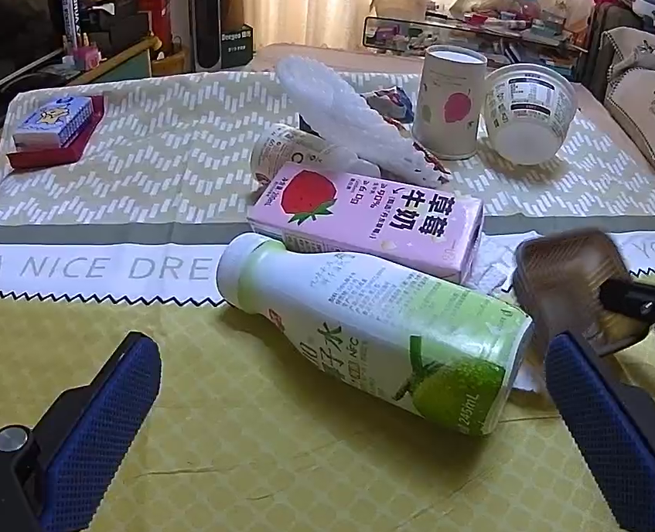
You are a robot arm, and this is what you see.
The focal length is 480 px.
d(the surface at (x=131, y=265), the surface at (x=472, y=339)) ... 0.204 meters.
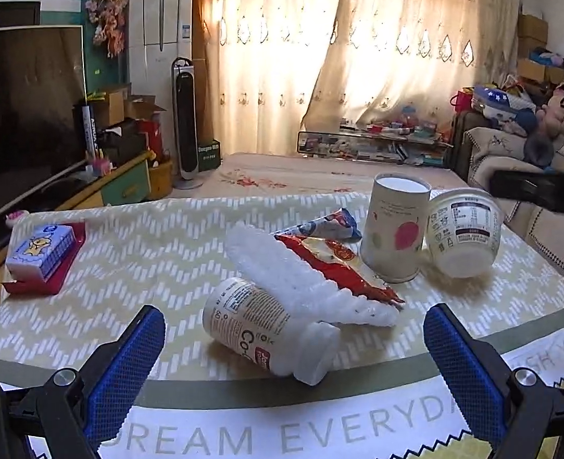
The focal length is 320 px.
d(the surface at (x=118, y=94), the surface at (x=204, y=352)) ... 1.955 meters.
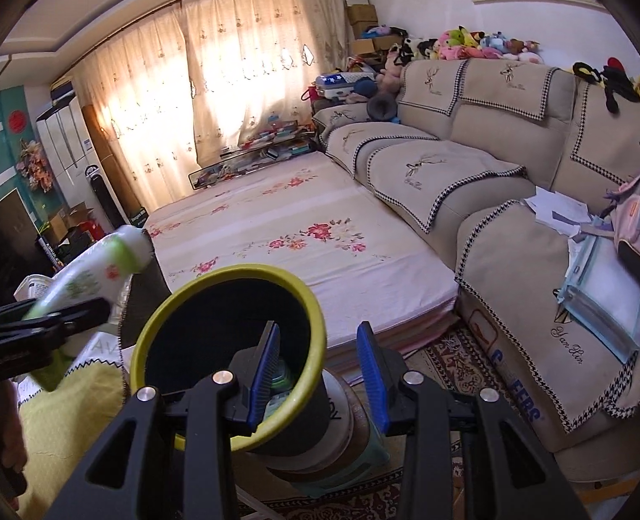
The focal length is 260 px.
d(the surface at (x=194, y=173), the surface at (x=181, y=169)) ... 0.368 meters.
